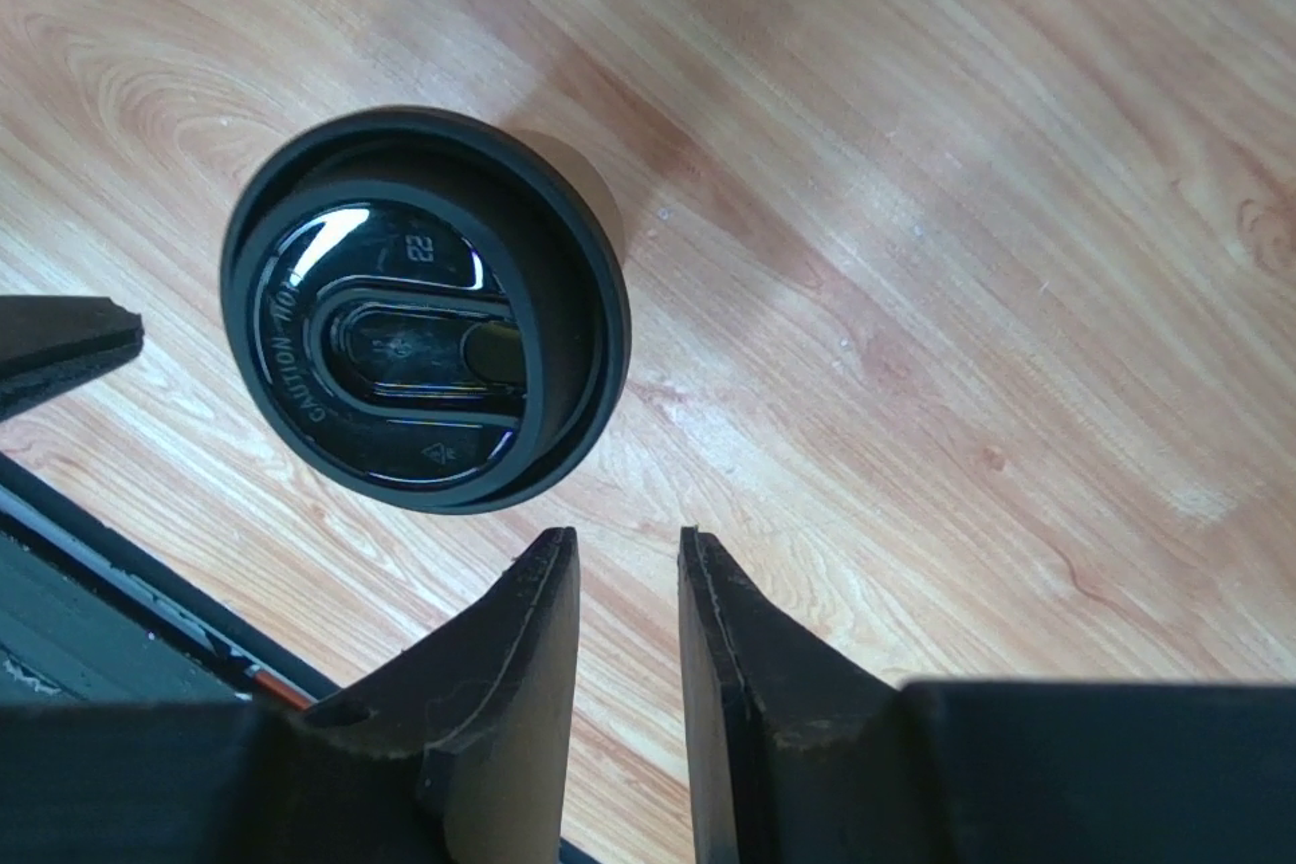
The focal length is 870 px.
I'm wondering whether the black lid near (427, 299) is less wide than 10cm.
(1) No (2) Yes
(2) Yes
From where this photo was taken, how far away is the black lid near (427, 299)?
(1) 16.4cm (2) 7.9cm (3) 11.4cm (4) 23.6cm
(1) 16.4cm
